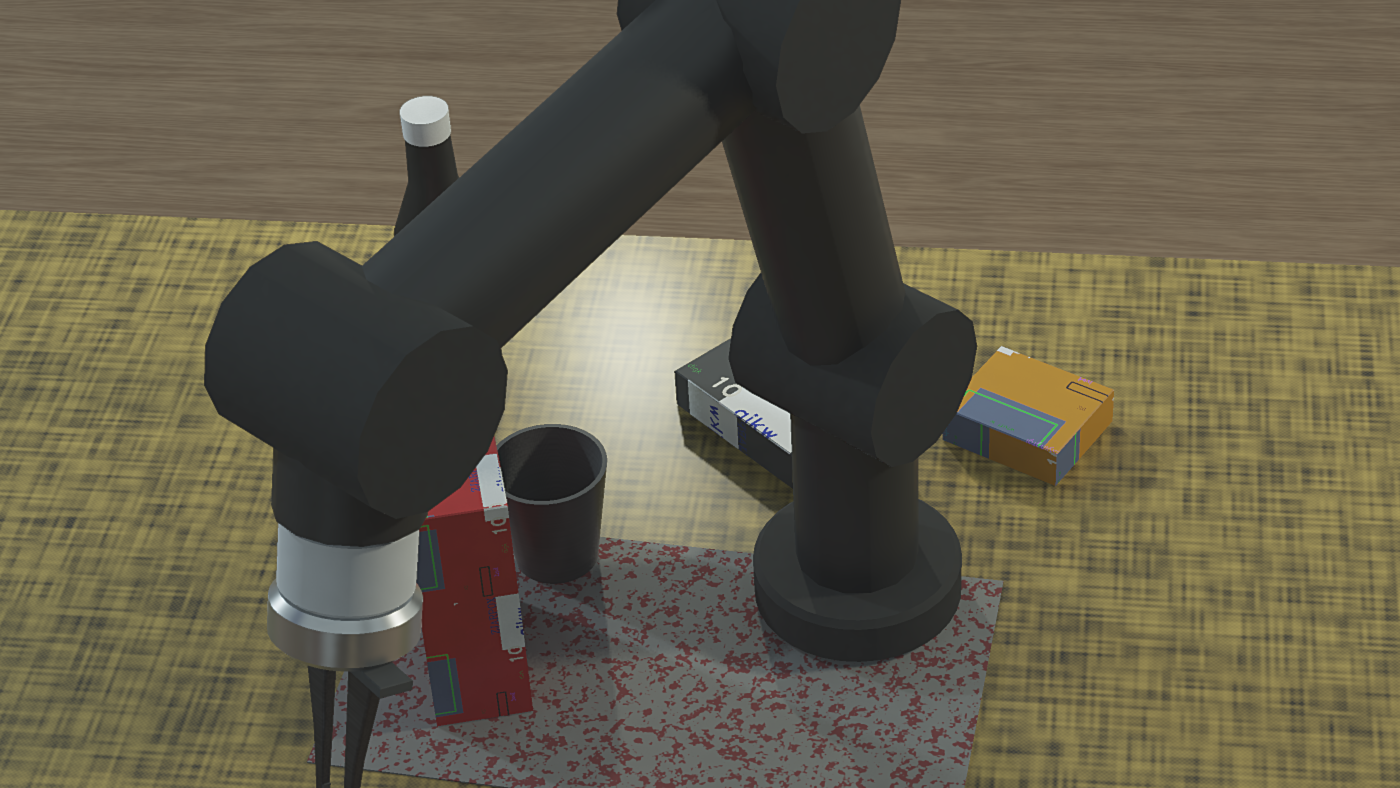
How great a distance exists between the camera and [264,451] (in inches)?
76.30

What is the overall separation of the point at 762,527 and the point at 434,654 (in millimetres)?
259

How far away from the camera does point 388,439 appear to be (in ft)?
4.36

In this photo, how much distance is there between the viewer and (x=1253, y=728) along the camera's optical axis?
170.7 cm

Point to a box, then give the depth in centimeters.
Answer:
(1030, 415), 188.4 centimeters

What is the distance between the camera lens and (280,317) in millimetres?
1347

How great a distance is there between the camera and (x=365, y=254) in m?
2.10

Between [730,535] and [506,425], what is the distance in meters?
0.19

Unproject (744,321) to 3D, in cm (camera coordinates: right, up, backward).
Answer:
(2.5, 4.1, -166.9)

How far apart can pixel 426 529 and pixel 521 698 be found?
0.15 metres

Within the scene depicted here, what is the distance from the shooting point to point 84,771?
1.73 metres

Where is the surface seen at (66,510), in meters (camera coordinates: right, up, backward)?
(-0.411, -0.076, -1.903)

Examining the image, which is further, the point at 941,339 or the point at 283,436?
the point at 941,339

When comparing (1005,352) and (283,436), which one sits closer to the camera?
(283,436)

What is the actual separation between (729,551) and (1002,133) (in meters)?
1.54

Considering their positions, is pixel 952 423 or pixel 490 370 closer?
pixel 490 370

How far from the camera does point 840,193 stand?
1.53m

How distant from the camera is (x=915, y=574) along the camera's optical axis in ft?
5.80
